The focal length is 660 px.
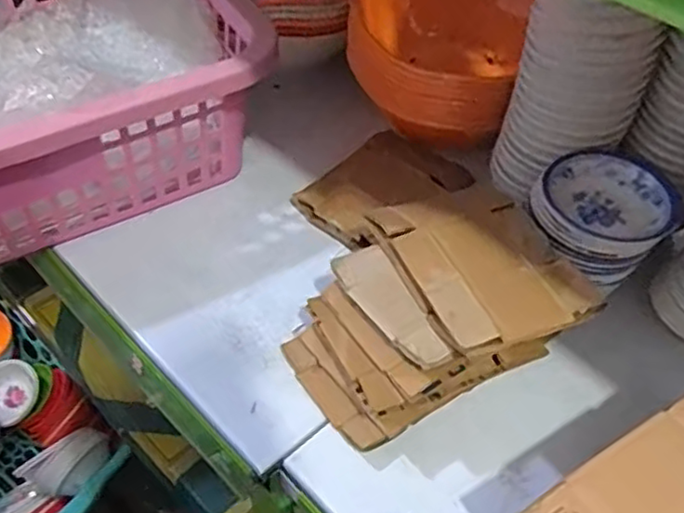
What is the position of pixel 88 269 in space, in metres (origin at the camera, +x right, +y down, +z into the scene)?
(-0.240, 0.013, 0.598)

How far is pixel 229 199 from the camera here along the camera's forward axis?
61.3cm

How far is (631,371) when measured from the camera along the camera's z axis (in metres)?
0.543

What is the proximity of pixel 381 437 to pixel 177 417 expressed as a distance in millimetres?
155

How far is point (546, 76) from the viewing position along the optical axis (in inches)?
20.40

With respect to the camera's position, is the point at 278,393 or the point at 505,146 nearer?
the point at 278,393

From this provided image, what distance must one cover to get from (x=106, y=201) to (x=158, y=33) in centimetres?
17.3

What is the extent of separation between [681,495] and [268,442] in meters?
0.245

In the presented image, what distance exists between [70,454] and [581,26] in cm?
62.3

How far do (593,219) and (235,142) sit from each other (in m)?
0.297

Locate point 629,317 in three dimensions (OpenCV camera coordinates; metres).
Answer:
(0.223, 0.050, 0.548)

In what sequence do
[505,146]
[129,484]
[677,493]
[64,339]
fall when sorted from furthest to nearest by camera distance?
[129,484], [64,339], [505,146], [677,493]

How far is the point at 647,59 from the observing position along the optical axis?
1.624 feet

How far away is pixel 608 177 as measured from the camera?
0.518 metres

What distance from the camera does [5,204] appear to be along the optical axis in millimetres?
475

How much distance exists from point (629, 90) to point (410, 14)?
0.741ft

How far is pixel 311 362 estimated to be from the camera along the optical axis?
47.3 centimetres

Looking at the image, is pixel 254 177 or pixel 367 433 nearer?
pixel 367 433

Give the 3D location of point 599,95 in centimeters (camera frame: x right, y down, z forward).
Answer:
(18.4, -11.5, 51.4)

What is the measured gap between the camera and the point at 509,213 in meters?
0.472

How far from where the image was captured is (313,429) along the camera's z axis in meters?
0.460

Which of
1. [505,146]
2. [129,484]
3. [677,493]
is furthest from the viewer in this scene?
[129,484]

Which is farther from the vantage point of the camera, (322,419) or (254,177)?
(254,177)
